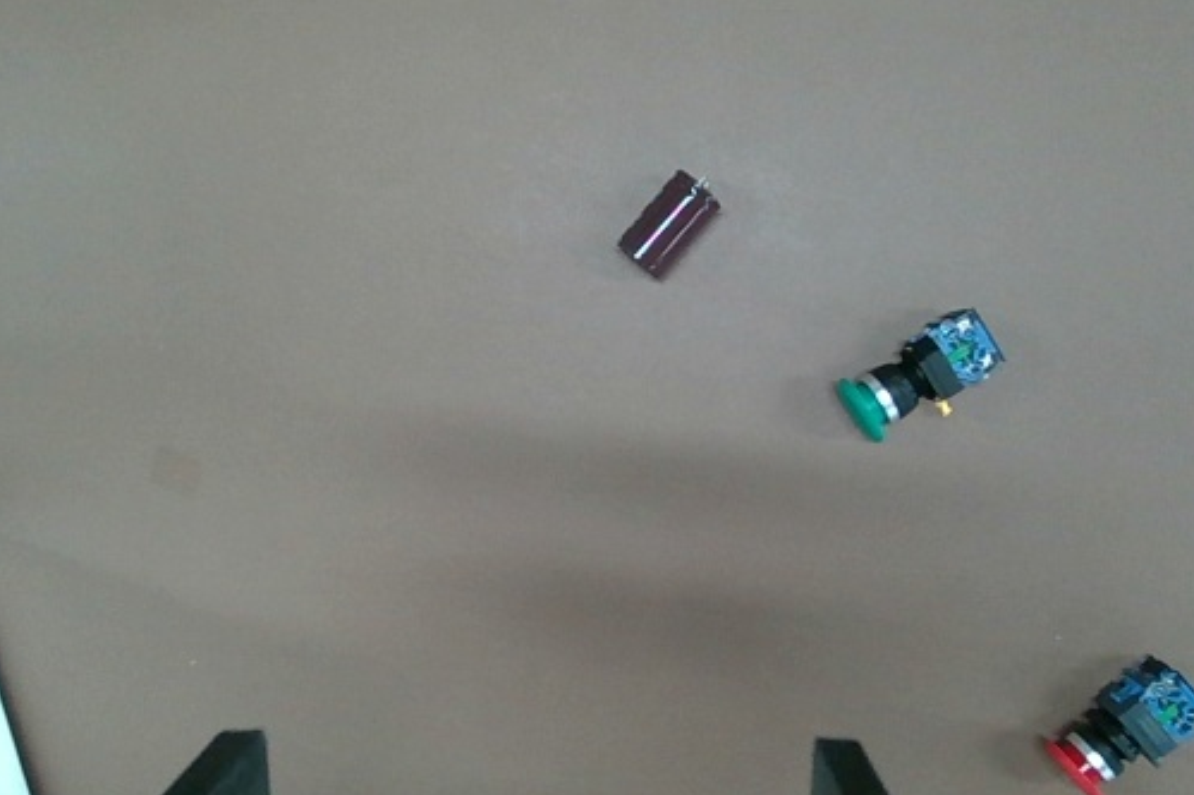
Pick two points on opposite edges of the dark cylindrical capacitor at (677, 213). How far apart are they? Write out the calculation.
Actual size: about 5.3 cm
Endpoints: (637, 264), (703, 182)
Apparent size = sqrt((703 - 637)^2 + (264 - 182)^2) = 105 px
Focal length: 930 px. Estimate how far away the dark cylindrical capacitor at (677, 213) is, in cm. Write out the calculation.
Distance from the camera = focal length * actual size / apparent size = 930 * 5.3 / 105 = 46.9 cm
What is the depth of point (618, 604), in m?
0.527
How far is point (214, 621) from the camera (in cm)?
55.1
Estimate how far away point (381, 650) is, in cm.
54.3
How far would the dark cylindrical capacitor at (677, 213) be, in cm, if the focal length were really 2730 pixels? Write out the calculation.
Distance from the camera = focal length * actual size / apparent size = 2730 * 5.3 / 105 = 137.8 cm
